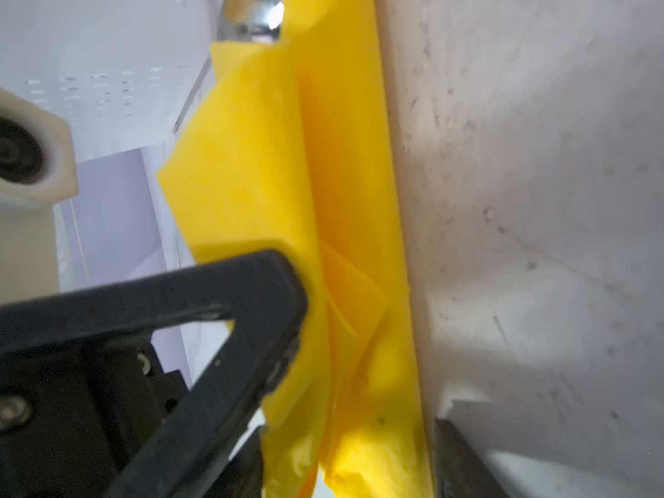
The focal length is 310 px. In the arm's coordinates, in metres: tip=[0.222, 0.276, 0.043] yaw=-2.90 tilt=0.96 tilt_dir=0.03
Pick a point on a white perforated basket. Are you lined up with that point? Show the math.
White perforated basket: pixel (106, 61)
Spot straight below the gripper: (346, 437)
Offset right in the picture ≈ -0.154 m
Offset up in the picture ≈ 0.121 m
Picture right, in the arm's axes = (cos(yaw), sin(yaw)) = (cos(-2.90), sin(-2.90)) = (-0.971, -0.239)
Picture up, in the arm's axes = (-sin(yaw), cos(yaw)) = (0.239, -0.971)
Move = offset right · picture right + offset up · picture up = -0.154 · (-0.971, -0.239) + 0.121 · (0.239, -0.971) = (0.178, -0.081) m
Goal = tip + move = (0.222, 0.276) + (0.178, -0.081) = (0.400, 0.195) m
Distance to move = √(0.178² + (-0.081)²) = 0.196 m
Lined up (within 0.02 m)? 0.196 ≥ 0.02, so no
